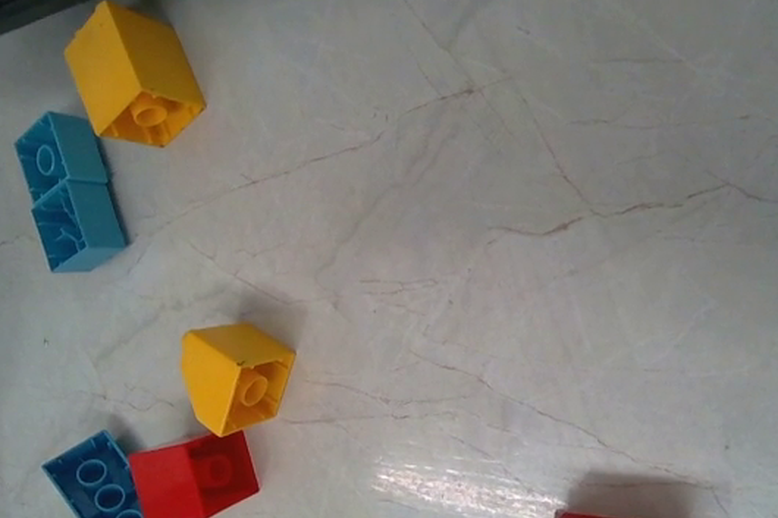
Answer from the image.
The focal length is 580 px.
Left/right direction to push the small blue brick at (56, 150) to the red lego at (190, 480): right.
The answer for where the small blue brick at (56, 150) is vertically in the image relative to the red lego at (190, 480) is up.
